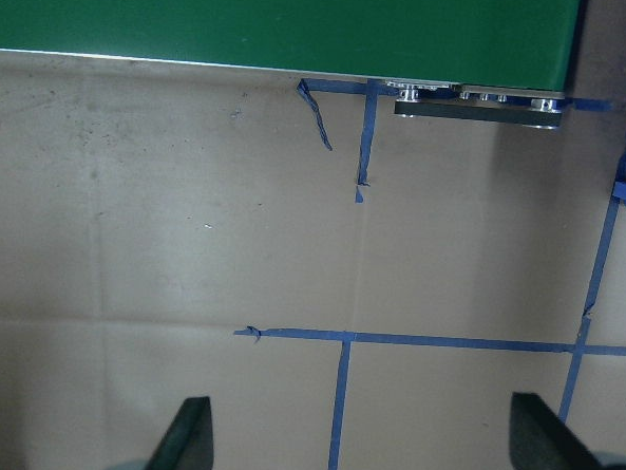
Input: depth from camera for pixel (247, 402)
Output: Approximately 0.515 m.
Input: Tell me the distance from the viewpoint to pixel (475, 390).
Output: I'd say 0.510 m.
Input: Can you tell how far pixel (262, 305) is from the camera?
Output: About 0.484 m.
Input: Report the depth value at pixel (159, 313).
Output: 0.487 m from the camera.
Input: Judging by depth only, is pixel (50, 166) nearer to the viewer than pixel (81, 463)?
Output: Yes.
Input: Let me know the depth of pixel (374, 318).
Output: Roughly 0.488 m from the viewpoint.
Input: What is the direct line distance between pixel (50, 166) and pixel (81, 463)?
Output: My estimate is 0.322 m.
